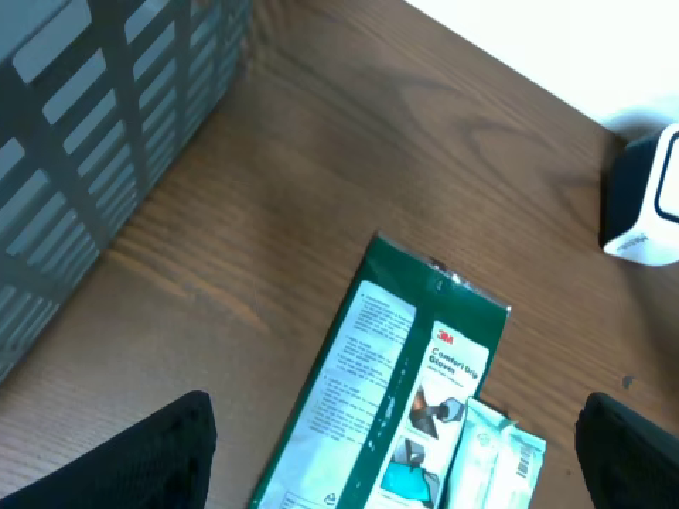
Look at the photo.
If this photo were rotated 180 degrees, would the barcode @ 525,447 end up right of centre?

No

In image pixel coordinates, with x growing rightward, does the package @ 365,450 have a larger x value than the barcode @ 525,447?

No

